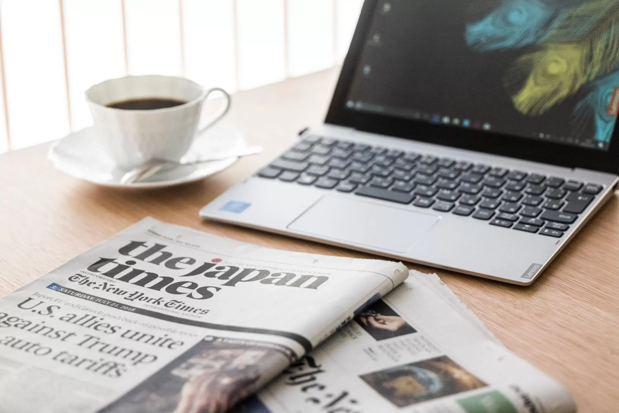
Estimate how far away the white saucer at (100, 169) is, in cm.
81.3
